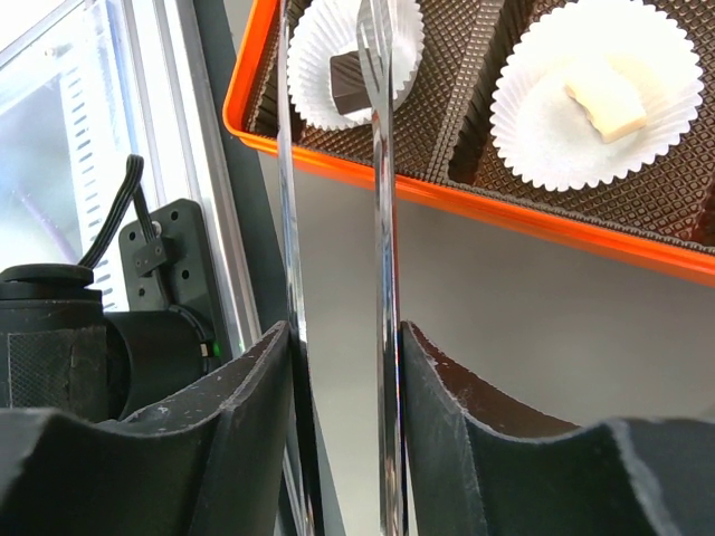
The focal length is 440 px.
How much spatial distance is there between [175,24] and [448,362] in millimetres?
323

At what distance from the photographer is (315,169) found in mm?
223

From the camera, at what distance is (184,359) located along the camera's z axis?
247 mm

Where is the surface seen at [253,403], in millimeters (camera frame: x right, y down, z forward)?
(-19, 25, 81)

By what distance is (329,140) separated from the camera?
224 millimetres

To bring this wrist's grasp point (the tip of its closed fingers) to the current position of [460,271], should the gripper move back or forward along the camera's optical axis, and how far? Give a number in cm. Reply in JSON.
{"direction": "forward", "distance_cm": 6.8}

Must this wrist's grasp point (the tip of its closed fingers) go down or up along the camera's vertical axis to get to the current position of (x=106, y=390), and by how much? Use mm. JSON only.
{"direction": "down", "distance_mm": 32}

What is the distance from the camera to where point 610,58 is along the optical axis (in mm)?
169

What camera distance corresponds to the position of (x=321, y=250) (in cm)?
25.2

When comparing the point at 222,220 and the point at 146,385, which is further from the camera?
the point at 222,220

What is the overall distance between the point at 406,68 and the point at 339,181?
0.07m

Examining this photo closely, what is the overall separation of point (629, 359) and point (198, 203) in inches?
10.07

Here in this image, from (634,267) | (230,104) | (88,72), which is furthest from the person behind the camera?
(88,72)

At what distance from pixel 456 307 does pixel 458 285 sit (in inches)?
0.44

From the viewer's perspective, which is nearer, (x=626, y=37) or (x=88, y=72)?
(x=626, y=37)

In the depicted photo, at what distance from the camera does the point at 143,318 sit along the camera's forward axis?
24.0 centimetres

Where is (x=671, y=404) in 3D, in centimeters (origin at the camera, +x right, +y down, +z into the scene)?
(12.8, 5.4, 17.6)

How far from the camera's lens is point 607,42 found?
169 millimetres

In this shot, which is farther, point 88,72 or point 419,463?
point 88,72

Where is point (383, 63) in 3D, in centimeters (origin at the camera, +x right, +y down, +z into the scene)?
(1.0, -8.1, 17.0)

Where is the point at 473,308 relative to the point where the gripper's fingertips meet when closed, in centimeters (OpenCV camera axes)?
(6.0, -0.2, 6.4)

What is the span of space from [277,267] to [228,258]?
3.3cm

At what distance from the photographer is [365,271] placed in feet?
0.78

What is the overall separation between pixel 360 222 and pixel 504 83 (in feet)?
0.33

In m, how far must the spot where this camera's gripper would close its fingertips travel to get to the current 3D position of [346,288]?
0.10

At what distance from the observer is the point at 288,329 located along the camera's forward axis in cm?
13.1

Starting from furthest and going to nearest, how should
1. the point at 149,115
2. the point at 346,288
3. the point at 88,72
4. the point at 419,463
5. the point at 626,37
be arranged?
the point at 88,72
the point at 149,115
the point at 346,288
the point at 626,37
the point at 419,463
